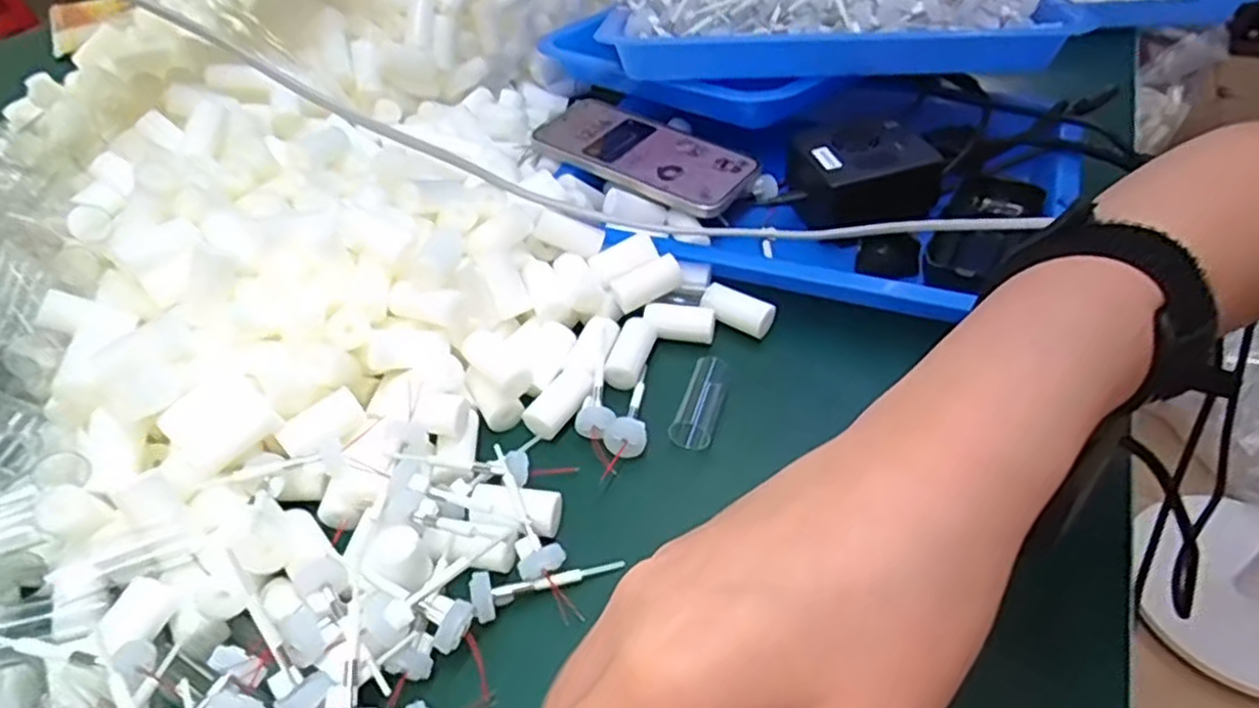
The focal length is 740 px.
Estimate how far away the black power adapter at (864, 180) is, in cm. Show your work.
Edges: (786, 180), (944, 164)
Actual size ≈ 10.5 cm
Size in pixels = √((944 - 786)² + (180 - 164)²) = 159 px
Depth = focal length × actual size / size in pixels = 740 × 10.5 / 159 = 48.9 cm
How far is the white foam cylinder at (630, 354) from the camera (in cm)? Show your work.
Edges: (647, 321), (613, 388)
Actual size ≈ 4.2 cm
Size in pixels = √((647 - 613)² + (388 - 321)²) = 75 px
Depth = focal length × actual size / size in pixels = 740 × 4.2 / 75 = 41.4 cm
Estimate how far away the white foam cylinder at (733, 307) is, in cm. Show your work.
Edges: (703, 293), (772, 325)
Actual size ≈ 4.3 cm
Size in pixels = √((772 - 703)² + (325 - 293)²) = 76 px
Depth = focal length × actual size / size in pixels = 740 × 4.3 / 76 = 41.9 cm
